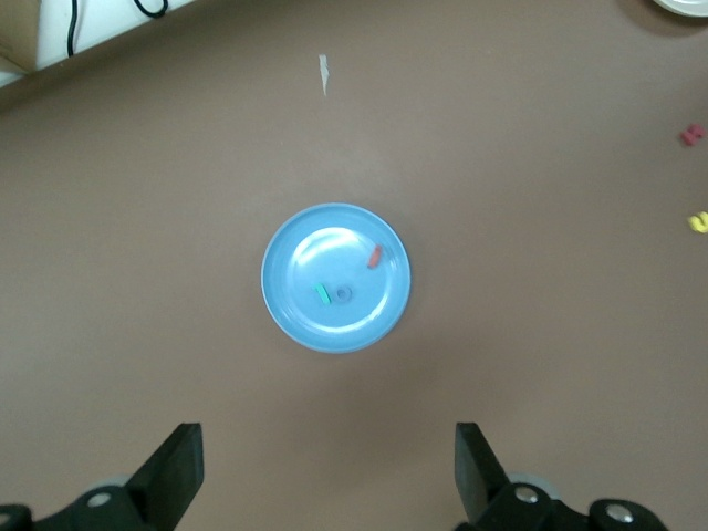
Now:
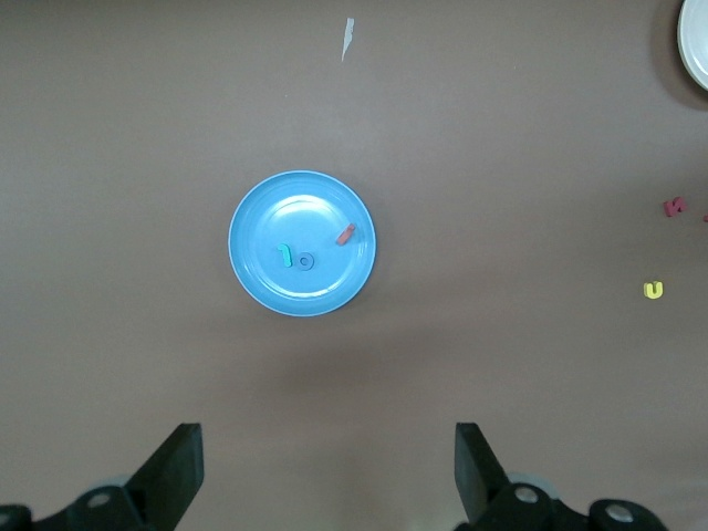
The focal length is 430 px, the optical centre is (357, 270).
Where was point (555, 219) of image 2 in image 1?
[576, 182]
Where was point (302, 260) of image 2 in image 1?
[339, 293]
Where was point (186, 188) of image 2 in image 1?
[210, 256]
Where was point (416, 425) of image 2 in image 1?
[502, 431]
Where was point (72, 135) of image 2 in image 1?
[93, 237]
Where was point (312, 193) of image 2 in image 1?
[331, 225]
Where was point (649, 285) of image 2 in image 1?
[695, 219]
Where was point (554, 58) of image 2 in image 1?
[524, 32]
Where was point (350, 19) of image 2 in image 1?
[321, 56]
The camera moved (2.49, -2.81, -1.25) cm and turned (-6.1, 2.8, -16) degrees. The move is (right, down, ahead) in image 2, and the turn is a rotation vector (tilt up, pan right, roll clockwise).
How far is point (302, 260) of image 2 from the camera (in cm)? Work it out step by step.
Match in image 1: (339, 293)
Lens distortion: small
Corrected for the turn = (339, 293) rotated by (6.1, -2.8, 16) degrees = (319, 239)
Parallax in y = 239 - 260 = -21 px
Pixels from centre = 239 - 270 = -31 px
Depth = (focal length * move down - pixels from centre * move ahead) / parallax = (430 * (-2.81) - (-31) * (-1.25)) / (-21) = (-1208.3 - 38.75) / (-21) = -1247.05 / (-21) = 59.4 cm
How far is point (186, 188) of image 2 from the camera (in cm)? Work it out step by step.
Match in image 1: (210, 256)
Lens distortion: small
Corrected for the turn = (210, 256) rotated by (6.1, -2.8, 16) degrees = (200, 165)
Parallax in y = 165 - 188 = -23 px
Pixels from centre = 165 - 270 = -105 px
Depth = (focal length * move down - pixels from centre * move ahead) / parallax = (430 * (-2.81) - (-105) * (-1.25)) / (-23) = (-1208.3 - 131.25) / (-23) = -1339.55 / (-23) = 58.2 cm
